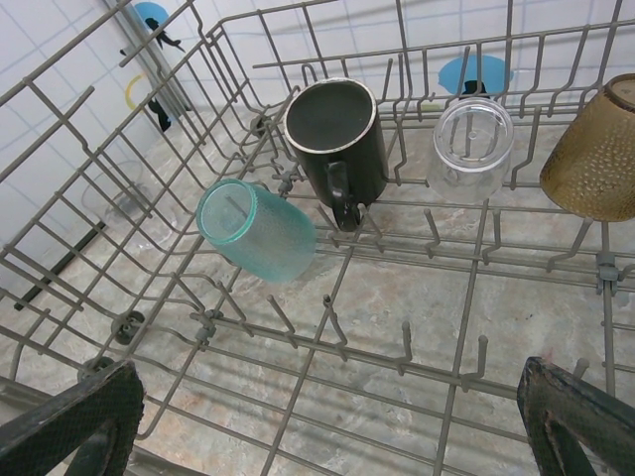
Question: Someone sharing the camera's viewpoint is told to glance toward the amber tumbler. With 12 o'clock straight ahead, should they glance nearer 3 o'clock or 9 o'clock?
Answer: 3 o'clock

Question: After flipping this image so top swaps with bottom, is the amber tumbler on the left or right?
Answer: right

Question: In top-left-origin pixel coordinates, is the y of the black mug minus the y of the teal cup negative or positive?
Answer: negative

